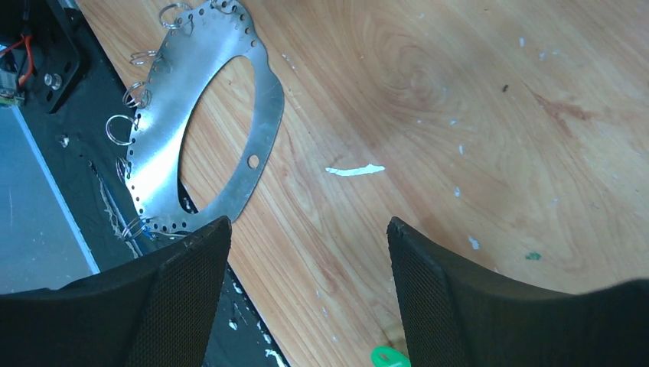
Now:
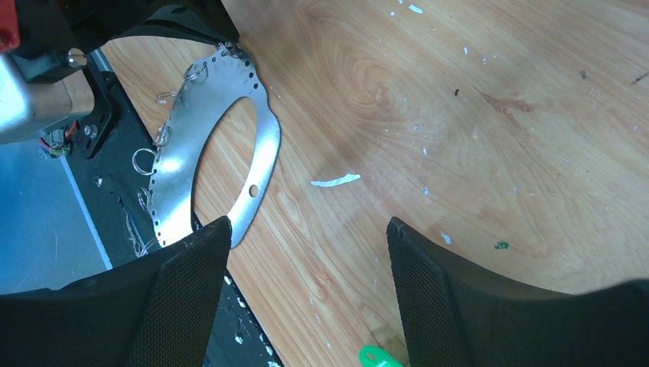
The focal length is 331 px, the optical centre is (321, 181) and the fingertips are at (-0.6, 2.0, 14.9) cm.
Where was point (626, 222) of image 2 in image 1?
out of view
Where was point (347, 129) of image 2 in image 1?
[373, 115]
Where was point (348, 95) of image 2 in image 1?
[377, 75]
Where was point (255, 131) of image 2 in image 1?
[254, 98]
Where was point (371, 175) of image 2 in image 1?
[397, 169]
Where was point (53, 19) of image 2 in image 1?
out of view
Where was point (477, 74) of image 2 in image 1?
[531, 71]
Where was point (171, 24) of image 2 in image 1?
out of view
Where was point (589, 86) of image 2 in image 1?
out of view
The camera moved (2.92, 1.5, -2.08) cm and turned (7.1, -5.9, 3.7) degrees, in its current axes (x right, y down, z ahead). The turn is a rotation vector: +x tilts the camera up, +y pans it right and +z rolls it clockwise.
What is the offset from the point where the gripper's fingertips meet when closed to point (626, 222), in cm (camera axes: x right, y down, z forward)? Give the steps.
Match in image 1: out of view, so can't triangulate
Estimated depth ≈ 13.4 cm
Right of the camera ≈ 12.5 cm
Down from the camera ≈ 1.7 cm
Offset = (right, down, depth) - fingertips = (12.5, 1.7, 13.4) - (-0.6, 2.0, 14.9) = (13.1, -0.3, -1.5) cm
Between the fingers? no
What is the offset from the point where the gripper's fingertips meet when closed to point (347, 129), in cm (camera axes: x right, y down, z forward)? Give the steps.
Match in image 1: (373, 115)
Lens distortion: small
With the camera's turn undone = (373, 115) rotated by (-7.1, 5.9, -3.7) degrees = (404, 152)
Disparity in x = 404 - 347 = 57 px
Pixels from centre = 404 - 321 = 83 px
Depth = (focal length · move right - pixels from centre · move ahead) / disparity = (331 · 2.92 - 83 · (-2.08)) / 57 = (966.52 - (-172.64)) / 57 = 1139.16 / 57 = 20.0 cm
Right of the camera = (x - centre x) · depth / focal length = (347 - 321) · 20.0 / 331 = 1.6 cm
Down from the camera = (y - centre y) · depth / focal length = (129 - 181) · 20.0 / 331 = -3.1 cm
Offset = (right, down, depth) - fingertips = (1.6, -3.1, 20.0) - (-0.6, 2.0, 14.9) = (2.2, -5.1, 5.1) cm
Between the fingers? no
